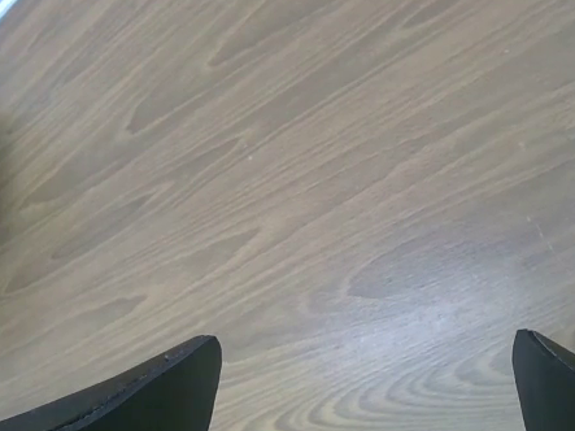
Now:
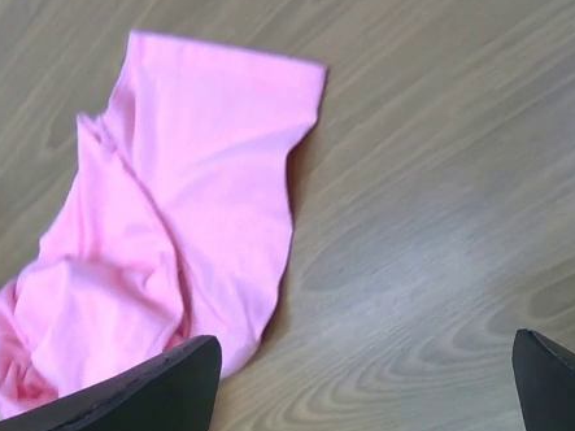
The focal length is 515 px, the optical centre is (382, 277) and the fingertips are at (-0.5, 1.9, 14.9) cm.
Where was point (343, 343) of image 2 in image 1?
[380, 351]
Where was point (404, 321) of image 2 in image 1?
[445, 337]
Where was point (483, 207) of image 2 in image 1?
[539, 237]
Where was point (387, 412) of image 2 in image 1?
[414, 425]
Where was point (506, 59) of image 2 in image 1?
out of view
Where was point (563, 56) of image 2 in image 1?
out of view
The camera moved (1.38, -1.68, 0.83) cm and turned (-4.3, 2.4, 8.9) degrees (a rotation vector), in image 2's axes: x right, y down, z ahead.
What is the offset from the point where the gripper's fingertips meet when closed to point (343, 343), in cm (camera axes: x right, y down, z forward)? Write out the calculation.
Same point in image 1: (380, 351)
Lens distortion: small
Without the rotation = (380, 351) rotated by (4.3, -2.4, -8.9) degrees = (367, 313)
Shift in y = 313 − 343 = -30 px
Pixels from centre = 313 − 277 = 36 px
Depth = (focal length × move down − pixels from centre × move ahead) ÷ shift = (515 × (-1.68) − 36 × 0.83) ÷ (-30) = (-865.2 − 29.88) ÷ (-30) = -895.08 ÷ (-30) = 29.8 cm
Right of the camera = (x − centre x) × depth ÷ focal length = (343 − 382) × 29.8 ÷ 515 = -2.3 cm
Down from the camera = (y − centre y) × depth ÷ focal length = (343 − 277) × 29.8 ÷ 515 = 3.8 cm
From the fingertips = (right, down, depth) − fingertips = (-2.3, 3.8, 29.8) − (-0.5, 1.9, 14.9) = (-1.8, 1.9, 14.9) cm
Would closing now pinch that exact spot? no
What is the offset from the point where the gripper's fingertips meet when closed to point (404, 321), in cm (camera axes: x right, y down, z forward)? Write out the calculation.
Same point in image 1: (445, 337)
Lens distortion: small
Without the rotation = (445, 337) rotated by (4.3, -2.4, -8.9) degrees = (428, 289)
Shift in y = 289 − 321 = -32 px
Pixels from centre = 289 − 277 = 12 px
Depth = (focal length × move down − pixels from centre × move ahead) ÷ shift = (515 × (-1.68) − 12 × 0.83) ÷ (-32) = (-865.2 − 9.96) ÷ (-32) = -875.16 ÷ (-32) = 27.3 cm
Right of the camera = (x − centre x) × depth ÷ focal length = (404 − 382) × 27.3 ÷ 515 = 1.2 cm
Down from the camera = (y − centre y) × depth ÷ focal length = (321 − 277) × 27.3 ÷ 515 = 2.3 cm
From the fingertips = (right, down, depth) − fingertips = (1.2, 2.3, 27.3) − (-0.5, 1.9, 14.9) = (1.7, 0.4, 12.4) cm
Would closing now pinch that exact spot? no
